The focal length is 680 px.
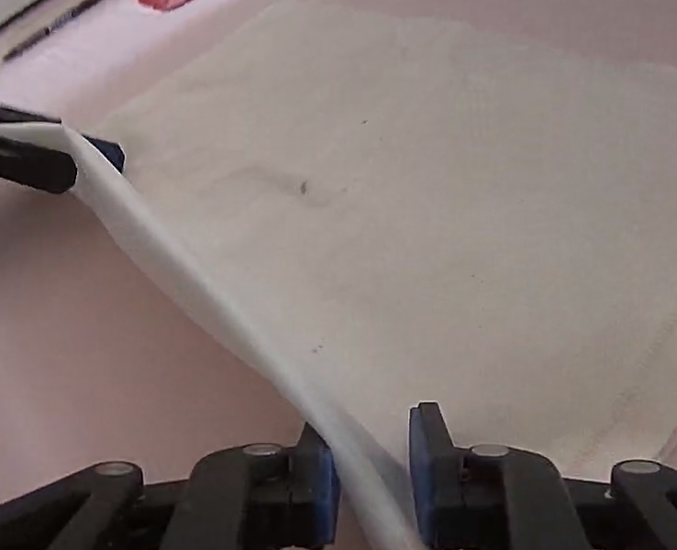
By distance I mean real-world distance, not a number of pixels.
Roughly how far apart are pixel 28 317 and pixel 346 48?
215 mm

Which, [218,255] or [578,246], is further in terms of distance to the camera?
[218,255]

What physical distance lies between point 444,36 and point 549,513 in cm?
29.9

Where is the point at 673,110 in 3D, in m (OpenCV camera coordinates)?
(0.127, -0.062, 0.234)

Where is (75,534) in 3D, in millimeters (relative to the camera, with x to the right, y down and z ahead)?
(-32, 31, 73)

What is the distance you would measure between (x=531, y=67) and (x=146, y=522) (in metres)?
0.260

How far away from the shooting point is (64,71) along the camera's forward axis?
532 millimetres

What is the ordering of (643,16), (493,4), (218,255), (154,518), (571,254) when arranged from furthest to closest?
1. (493,4)
2. (643,16)
3. (218,255)
4. (571,254)
5. (154,518)

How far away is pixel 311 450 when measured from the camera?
107mm

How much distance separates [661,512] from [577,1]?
0.310m

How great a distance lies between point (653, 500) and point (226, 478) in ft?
0.187

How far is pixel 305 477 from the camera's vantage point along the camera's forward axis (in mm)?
101

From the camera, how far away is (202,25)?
47.9 cm

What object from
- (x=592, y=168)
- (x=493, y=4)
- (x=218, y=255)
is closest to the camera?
(x=592, y=168)

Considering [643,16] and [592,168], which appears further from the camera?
[643,16]

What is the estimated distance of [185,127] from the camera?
35.3 cm

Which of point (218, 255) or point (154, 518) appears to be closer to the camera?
point (154, 518)

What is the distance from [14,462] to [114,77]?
324 mm

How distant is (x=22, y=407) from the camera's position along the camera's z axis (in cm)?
24.2

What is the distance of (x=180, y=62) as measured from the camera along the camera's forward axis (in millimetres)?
436

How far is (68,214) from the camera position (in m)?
0.339

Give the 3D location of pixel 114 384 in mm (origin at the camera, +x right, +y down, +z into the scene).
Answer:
(-80, 39, 234)

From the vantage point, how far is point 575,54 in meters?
0.283
